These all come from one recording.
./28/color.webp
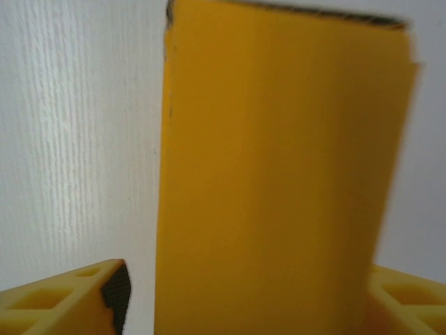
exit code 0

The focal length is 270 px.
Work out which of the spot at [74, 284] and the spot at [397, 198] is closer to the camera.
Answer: Out of the spot at [74, 284] and the spot at [397, 198], closest to the camera is the spot at [74, 284].
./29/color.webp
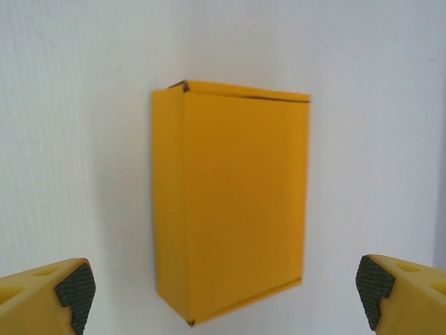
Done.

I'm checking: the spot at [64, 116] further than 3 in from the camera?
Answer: yes
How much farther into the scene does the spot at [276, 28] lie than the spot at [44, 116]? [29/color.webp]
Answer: The front-to-back separation from the spot at [44, 116] back to the spot at [276, 28] is 3.1 in.
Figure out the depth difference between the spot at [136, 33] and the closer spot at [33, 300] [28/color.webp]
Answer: From the viewpoint, the spot at [136, 33] is farther than the spot at [33, 300] by approximately 2.5 in.
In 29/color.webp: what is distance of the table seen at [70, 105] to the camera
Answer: The camera is separated from the table seen at [70, 105] by 6.1 in.
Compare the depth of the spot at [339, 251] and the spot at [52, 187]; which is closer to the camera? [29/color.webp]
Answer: Checking the spot at [339, 251] against the spot at [52, 187], the one with less depth is the spot at [52, 187].
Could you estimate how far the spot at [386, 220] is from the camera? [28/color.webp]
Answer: The range from the camera to the spot at [386, 220] is 6.4 in.
